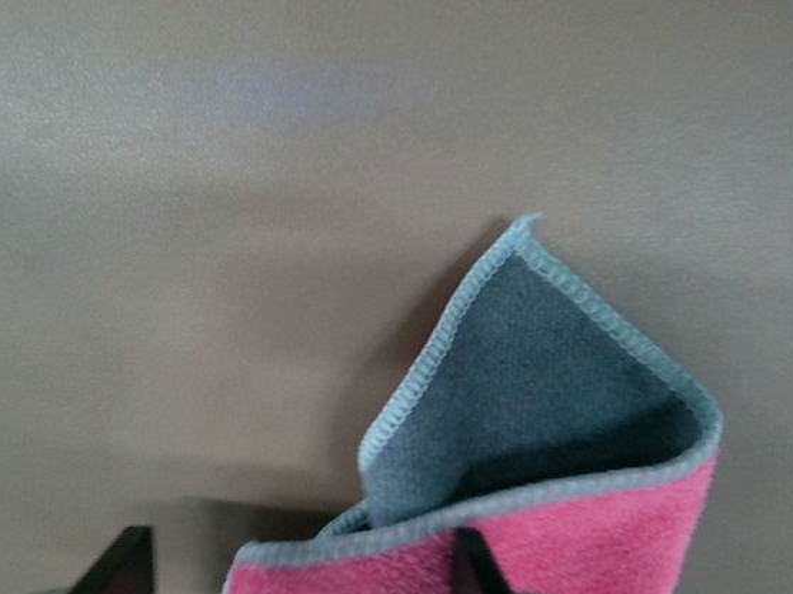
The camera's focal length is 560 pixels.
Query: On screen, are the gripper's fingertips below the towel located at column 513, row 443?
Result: Yes.
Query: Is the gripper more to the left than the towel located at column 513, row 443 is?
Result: Yes.
